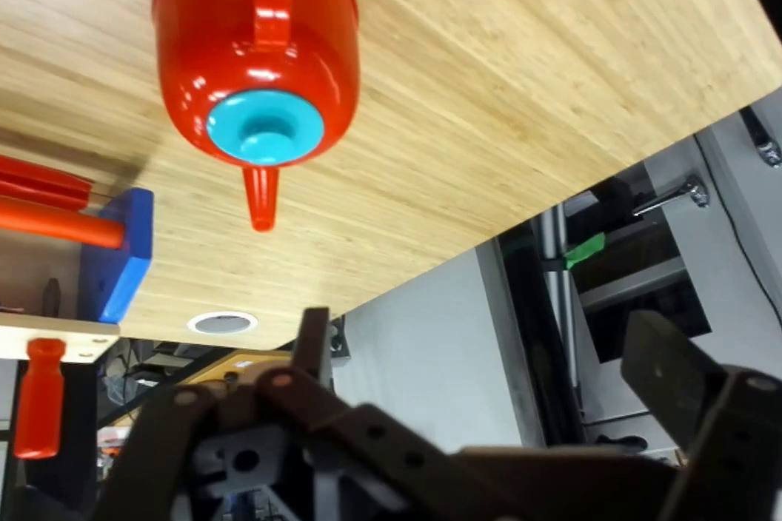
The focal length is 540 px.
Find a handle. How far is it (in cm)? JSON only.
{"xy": [41, 382], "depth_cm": 38.2}
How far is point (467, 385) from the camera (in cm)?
104.6
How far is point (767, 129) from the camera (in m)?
0.812
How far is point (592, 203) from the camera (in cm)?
108.0
